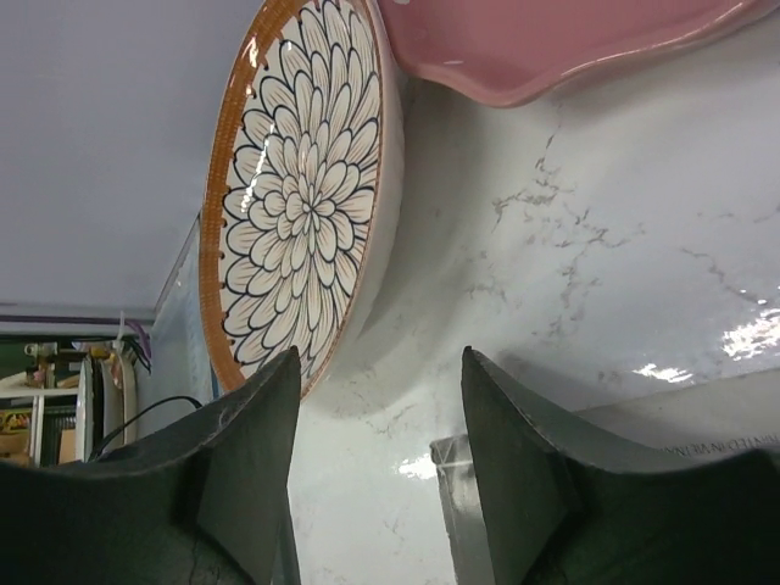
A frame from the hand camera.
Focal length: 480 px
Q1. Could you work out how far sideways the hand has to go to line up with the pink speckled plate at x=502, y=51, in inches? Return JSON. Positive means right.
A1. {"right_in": 1.5}

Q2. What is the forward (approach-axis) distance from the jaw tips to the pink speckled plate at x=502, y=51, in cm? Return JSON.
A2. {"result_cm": 6.9}

